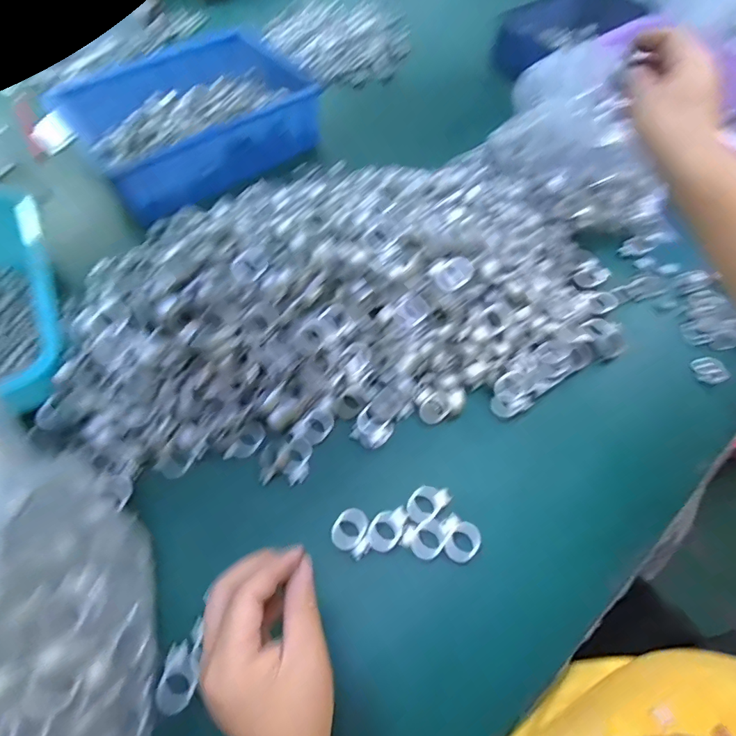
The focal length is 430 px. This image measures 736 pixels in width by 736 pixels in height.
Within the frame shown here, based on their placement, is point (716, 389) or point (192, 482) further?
point (716, 389)

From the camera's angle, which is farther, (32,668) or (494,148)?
(494,148)

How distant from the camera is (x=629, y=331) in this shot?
457 millimetres

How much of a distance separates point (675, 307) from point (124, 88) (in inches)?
28.88

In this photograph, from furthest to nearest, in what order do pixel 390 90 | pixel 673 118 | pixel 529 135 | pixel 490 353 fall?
1. pixel 390 90
2. pixel 529 135
3. pixel 490 353
4. pixel 673 118

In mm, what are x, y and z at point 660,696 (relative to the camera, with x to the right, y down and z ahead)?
(139, 156, 206)

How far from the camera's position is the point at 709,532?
982 mm

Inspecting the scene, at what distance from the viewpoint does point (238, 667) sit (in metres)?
0.228

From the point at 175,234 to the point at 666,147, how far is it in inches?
17.93

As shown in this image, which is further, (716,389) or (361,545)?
(716,389)

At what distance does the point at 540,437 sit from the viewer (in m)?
0.447

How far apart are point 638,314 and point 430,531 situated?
0.330 metres

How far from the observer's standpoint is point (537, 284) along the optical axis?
1.356 ft

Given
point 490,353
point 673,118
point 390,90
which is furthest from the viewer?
point 390,90

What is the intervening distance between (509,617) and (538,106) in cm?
52.0

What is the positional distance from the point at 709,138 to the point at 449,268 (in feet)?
0.651

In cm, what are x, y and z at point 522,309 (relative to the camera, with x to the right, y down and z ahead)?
(15.0, -5.6, 41.9)

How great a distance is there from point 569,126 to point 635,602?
487 millimetres

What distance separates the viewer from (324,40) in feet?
2.370

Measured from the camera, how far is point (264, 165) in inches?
22.55

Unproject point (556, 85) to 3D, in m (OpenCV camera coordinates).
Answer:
(0.200, -0.300, 0.460)

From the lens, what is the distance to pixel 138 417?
363 millimetres

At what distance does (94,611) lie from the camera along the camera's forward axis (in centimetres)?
24.8
